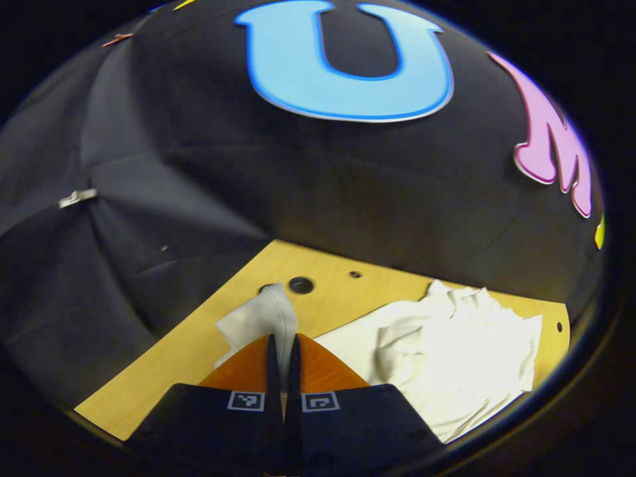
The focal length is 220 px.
<question>Which is closer to where the photo was taken from, the spot at pixel (426, 106) or the spot at pixel (151, 197)? Tell me briefly.</question>
<answer>Looks like the spot at pixel (426, 106).</answer>
<question>How far does the spot at pixel (126, 245) sit from the spot at pixel (136, 204)? (Unit: inches) Tell me briefly.</question>
<answer>Roughly 5.2 inches.</answer>
<question>What's the camera's distance to the spot at pixel (195, 267)? (Unit: inches) Tell me briefly.</question>
<answer>Around 20.1 inches.</answer>
<question>How far is the spot at pixel (151, 197) away from the spot at pixel (243, 203)? (Unit: inches) Tell me briefly.</question>
<answer>Somewhere around 9.4 inches.</answer>
<question>between the spot at pixel (293, 390) and the spot at pixel (243, 203) which is further from camera
Answer in a sentence.</question>
<answer>My answer is the spot at pixel (243, 203).</answer>
<question>Give me the direct distance from the spot at pixel (426, 106) to the spot at pixel (195, 267). (Unit: inches) Tell me briefly.</question>
<answer>Roughly 25.3 inches in a straight line.</answer>
<question>What's the distance to the spot at pixel (136, 204) from the camera position? (Unit: inches) Answer in a sentence.</question>
<answer>I'd say 14.4 inches.</answer>
<question>Quick one: depth of the spot at pixel (126, 245)? (Unit: inches) Tell me briefly.</question>
<answer>15.0 inches from the camera.</answer>
